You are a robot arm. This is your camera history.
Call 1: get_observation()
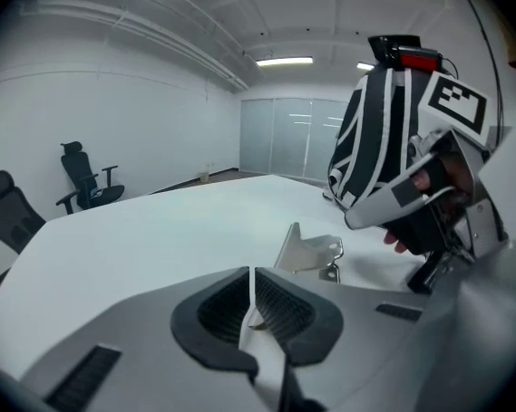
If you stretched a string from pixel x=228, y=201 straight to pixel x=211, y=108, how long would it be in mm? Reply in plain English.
The 3D distance between pixel x=228, y=201 and pixel x=211, y=108 comes to 3817 mm.
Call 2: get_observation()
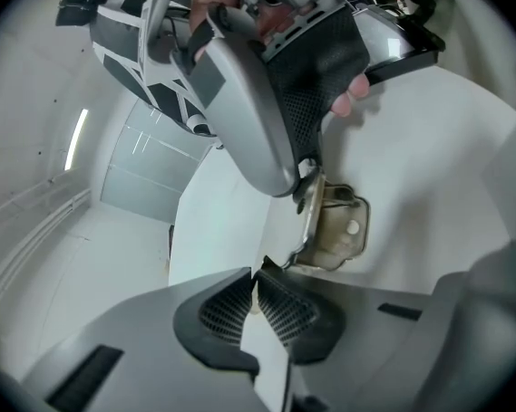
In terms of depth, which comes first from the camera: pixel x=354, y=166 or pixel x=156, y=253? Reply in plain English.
Of pixel x=354, y=166 and pixel x=156, y=253, the lower depth value goes to pixel x=354, y=166.
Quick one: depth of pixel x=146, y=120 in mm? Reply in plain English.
Pixel x=146, y=120 sits 2600 mm from the camera.
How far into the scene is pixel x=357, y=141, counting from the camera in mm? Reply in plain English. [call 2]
From the lens, pixel x=357, y=141 is about 93 mm away.
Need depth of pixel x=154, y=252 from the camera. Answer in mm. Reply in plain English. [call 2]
Relative to the camera, pixel x=154, y=252 sits at a depth of 2807 mm.
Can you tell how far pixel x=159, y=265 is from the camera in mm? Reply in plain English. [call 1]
Along the camera's viewing axis, pixel x=159, y=265 is 155 mm out.
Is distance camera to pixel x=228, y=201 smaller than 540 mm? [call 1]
yes
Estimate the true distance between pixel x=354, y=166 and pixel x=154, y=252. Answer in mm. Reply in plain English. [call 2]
The distance from pixel x=354, y=166 to pixel x=154, y=252 is 3957 mm.
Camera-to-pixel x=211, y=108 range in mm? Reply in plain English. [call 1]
From where the picture was taken, pixel x=211, y=108 is about 2995 mm away.
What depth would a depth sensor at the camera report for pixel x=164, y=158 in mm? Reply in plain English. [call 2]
The picture puts pixel x=164, y=158 at a depth of 3236 mm.
